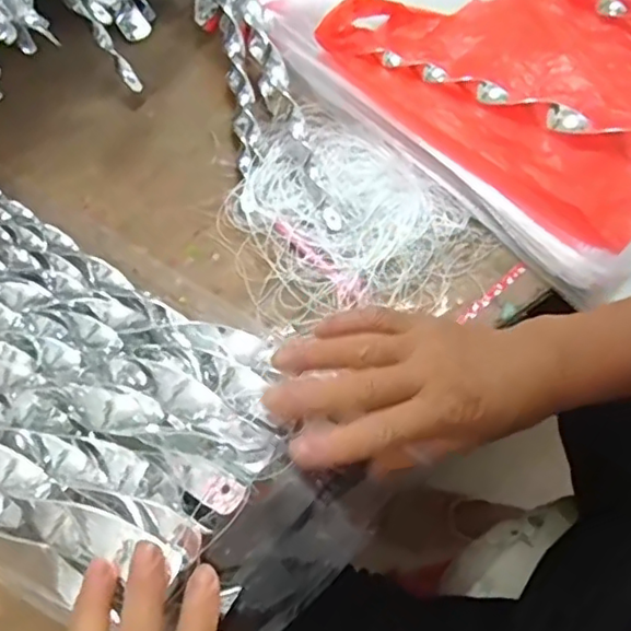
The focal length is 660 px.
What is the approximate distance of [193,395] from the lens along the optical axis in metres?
0.349

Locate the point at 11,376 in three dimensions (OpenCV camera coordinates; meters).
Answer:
(-0.171, 0.035, 0.370)

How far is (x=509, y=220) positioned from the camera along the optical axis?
44.8 cm

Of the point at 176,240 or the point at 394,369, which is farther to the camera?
the point at 176,240

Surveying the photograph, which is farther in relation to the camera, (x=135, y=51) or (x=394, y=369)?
(x=135, y=51)

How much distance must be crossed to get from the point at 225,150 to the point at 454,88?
182mm

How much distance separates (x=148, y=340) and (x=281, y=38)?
0.293 meters

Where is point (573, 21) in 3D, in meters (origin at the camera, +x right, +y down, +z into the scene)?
(0.213, -0.242, 0.551)

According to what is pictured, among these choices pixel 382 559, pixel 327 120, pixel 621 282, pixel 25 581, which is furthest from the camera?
pixel 382 559

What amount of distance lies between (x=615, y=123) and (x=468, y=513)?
2.313ft

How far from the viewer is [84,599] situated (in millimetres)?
303

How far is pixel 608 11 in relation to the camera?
55.2cm

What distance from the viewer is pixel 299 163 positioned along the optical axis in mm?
486

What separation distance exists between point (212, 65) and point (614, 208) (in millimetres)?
335

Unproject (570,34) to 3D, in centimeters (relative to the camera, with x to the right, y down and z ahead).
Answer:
(20.8, -22.8, 54.4)

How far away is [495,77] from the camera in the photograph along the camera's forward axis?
20.65 inches

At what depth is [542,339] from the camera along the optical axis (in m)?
0.370

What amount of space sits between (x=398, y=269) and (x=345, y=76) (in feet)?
0.601

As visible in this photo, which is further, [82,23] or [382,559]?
[382,559]

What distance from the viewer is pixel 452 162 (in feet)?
1.553

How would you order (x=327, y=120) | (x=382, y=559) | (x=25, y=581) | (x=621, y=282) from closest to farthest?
(x=25, y=581) → (x=621, y=282) → (x=327, y=120) → (x=382, y=559)

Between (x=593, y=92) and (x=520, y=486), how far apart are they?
69.8 centimetres

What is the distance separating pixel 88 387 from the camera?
358 millimetres
